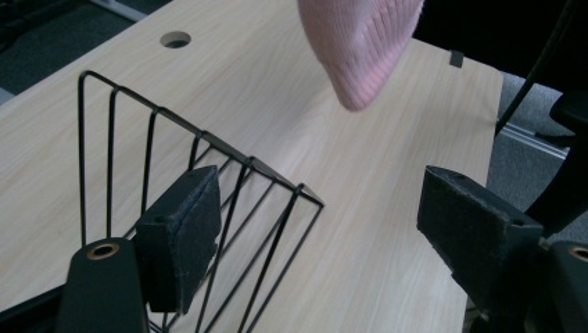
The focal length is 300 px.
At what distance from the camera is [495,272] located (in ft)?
0.231

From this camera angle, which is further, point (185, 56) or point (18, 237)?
point (185, 56)

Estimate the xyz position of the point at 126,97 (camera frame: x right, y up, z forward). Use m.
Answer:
(-0.235, 0.097, 0.420)

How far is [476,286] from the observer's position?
7.7 cm

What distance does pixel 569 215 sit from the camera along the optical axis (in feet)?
1.739

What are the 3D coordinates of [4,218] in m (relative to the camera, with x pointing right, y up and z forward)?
(-0.305, -0.054, 0.315)

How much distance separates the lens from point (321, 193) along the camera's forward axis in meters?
0.360

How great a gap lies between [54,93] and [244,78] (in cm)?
26.3

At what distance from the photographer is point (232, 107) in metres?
0.427

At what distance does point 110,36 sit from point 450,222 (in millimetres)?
1871

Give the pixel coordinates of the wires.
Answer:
[243, 178]

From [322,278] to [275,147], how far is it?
0.172 metres

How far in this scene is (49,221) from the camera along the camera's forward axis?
1.037 feet

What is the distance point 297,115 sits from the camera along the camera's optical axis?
427 mm

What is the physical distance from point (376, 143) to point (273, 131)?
0.462 ft

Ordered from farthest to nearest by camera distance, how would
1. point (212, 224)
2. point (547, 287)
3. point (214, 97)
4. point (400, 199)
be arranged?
point (214, 97), point (400, 199), point (212, 224), point (547, 287)

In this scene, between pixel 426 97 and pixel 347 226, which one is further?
pixel 426 97

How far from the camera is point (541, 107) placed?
56.30 inches
